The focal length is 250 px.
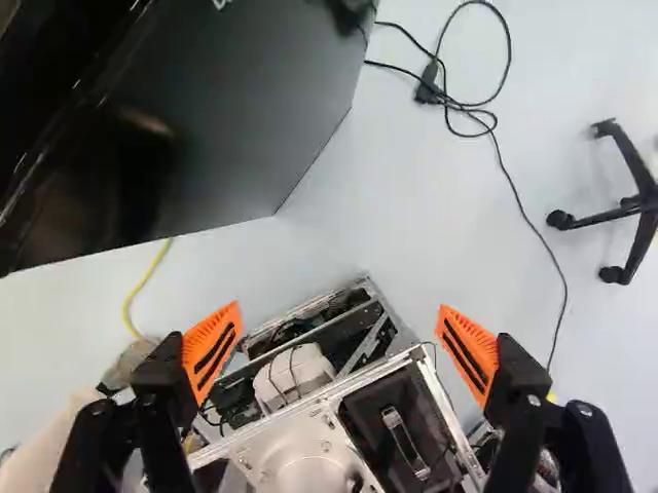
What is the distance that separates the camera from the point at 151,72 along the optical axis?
131 millimetres

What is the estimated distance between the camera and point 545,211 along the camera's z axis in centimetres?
95.9

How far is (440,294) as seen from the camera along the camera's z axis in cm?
99.2

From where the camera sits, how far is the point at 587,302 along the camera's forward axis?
104.7 centimetres

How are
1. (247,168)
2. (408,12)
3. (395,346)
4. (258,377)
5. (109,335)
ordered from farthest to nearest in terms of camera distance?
(109,335), (408,12), (258,377), (395,346), (247,168)

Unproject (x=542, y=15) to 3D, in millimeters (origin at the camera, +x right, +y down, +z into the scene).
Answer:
(711, -844, 816)

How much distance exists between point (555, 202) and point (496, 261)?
32.2 cm

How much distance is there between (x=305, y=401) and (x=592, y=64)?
1.445 meters

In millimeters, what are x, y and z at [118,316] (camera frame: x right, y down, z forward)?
(-814, 222, 895)

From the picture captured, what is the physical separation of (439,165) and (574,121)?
544 mm

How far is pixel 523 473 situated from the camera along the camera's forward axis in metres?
0.078

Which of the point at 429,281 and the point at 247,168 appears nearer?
the point at 247,168

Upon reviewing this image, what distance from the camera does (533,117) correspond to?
34.84 inches

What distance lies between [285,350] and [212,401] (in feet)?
0.760

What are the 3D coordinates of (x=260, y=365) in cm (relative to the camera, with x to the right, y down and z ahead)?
(-20.4, 28.2, 63.8)

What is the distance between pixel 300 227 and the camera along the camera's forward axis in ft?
2.937

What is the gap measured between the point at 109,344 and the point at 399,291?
1.128 meters

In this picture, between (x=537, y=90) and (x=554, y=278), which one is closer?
(x=537, y=90)

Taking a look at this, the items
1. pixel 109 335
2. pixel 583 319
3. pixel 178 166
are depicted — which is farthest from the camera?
pixel 583 319

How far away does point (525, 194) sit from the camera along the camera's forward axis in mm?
941

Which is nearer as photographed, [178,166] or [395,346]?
[178,166]

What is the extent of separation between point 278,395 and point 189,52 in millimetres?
564

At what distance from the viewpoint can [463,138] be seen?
0.884m
